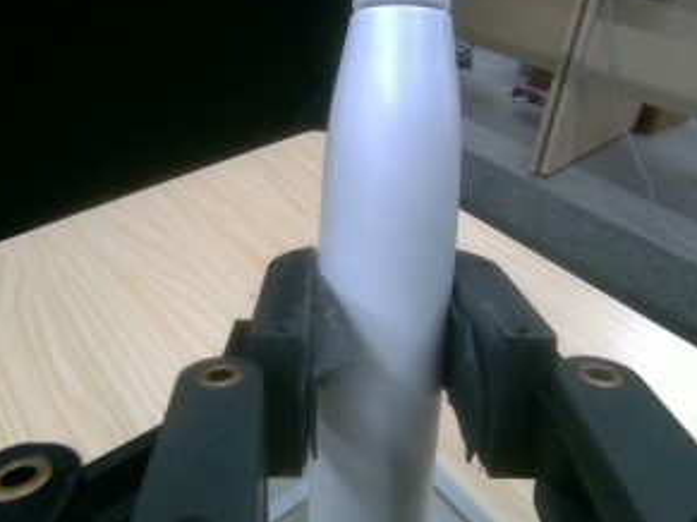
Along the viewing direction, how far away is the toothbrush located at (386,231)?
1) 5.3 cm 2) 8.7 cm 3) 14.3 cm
2

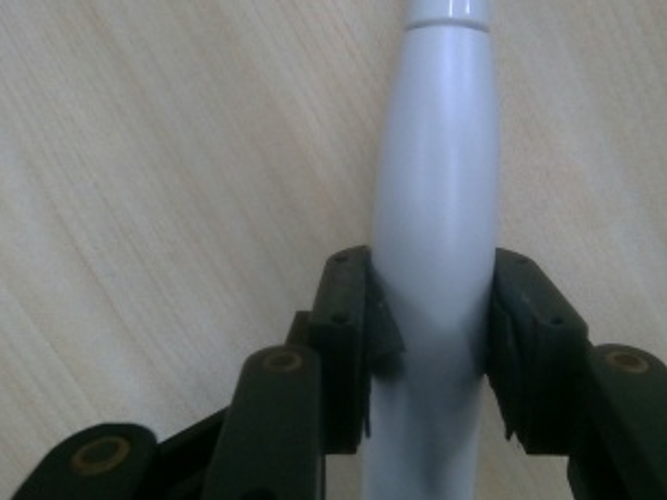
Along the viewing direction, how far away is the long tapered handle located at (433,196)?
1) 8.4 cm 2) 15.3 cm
1

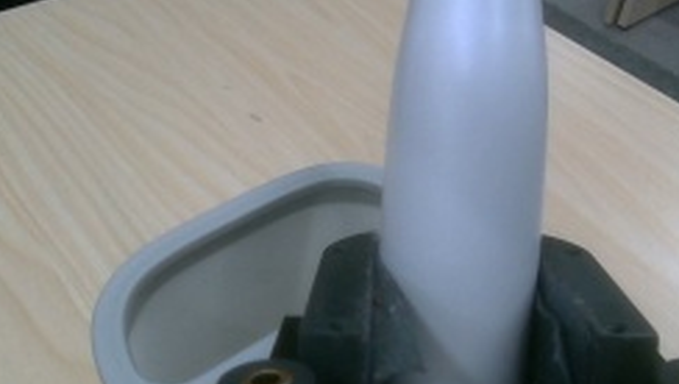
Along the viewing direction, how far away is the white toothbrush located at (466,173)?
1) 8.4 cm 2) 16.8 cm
1

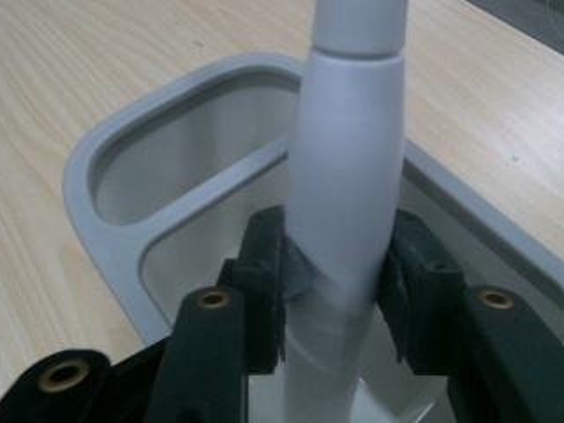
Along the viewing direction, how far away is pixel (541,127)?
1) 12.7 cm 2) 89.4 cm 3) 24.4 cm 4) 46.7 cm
3

